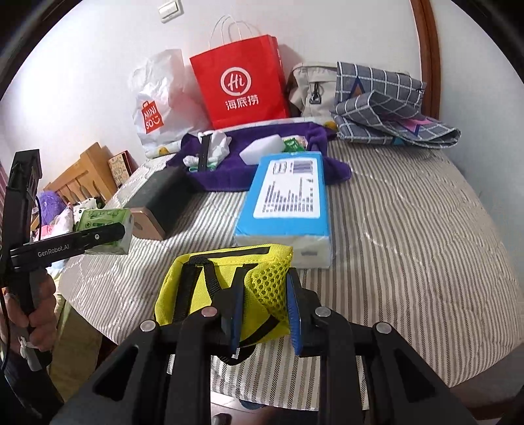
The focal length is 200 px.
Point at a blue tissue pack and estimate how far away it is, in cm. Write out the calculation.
Location: (284, 208)
Edges: (240, 214), (327, 209)
Apparent size = √((327 − 240)² + (214 − 209)²) = 87 px
True size ≈ 8.7 cm
Distance = focal length × true size / apparent size = 200 × 8.7 / 87 = 20.0 cm
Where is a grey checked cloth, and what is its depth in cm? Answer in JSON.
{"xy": [377, 110], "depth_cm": 31.2}
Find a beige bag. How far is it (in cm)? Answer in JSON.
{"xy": [311, 83], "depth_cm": 42.8}
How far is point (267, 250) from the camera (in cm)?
12.6
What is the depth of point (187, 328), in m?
0.063
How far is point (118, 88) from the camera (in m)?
0.542
